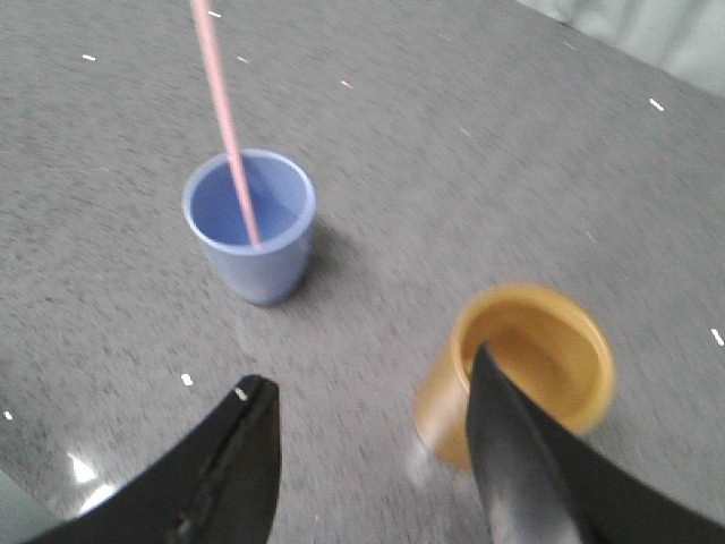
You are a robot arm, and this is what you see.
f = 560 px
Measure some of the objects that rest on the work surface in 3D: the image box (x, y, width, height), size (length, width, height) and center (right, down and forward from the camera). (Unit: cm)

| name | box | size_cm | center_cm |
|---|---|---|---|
| blue cup | [184, 150, 132, 156] | [7.7, 7.5, 10.7] | [-7.3, -2.0, 39.2] |

